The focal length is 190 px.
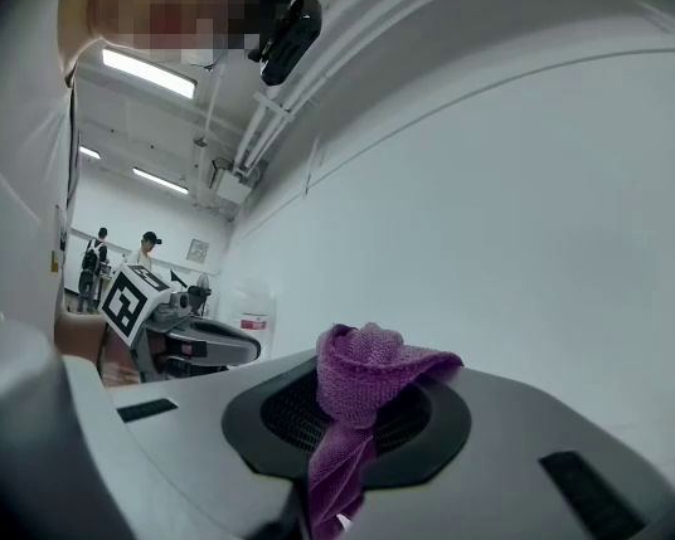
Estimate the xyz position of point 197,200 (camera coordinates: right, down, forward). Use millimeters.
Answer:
(-3052, -1400, 3514)

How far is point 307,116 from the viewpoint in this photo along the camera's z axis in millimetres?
1798

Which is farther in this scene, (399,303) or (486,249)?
(399,303)

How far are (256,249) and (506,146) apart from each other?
2164mm

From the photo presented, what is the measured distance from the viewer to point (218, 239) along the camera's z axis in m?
4.147

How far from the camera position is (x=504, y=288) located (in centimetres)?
35.6

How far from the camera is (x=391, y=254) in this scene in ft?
2.101

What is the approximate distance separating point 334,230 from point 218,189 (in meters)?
2.732

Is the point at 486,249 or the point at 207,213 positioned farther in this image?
the point at 207,213

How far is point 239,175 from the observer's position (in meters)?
2.416

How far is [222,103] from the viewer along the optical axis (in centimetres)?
147.8

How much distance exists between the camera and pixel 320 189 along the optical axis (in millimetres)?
1178

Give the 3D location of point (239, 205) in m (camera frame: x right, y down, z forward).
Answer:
(-2.079, -1.305, 3.706)

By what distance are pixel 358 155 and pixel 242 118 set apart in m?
1.811

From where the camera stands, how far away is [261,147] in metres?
1.656

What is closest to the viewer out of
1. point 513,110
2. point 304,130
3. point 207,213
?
point 513,110

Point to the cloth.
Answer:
(357, 389)

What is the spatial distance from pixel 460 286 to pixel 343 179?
32.96 inches
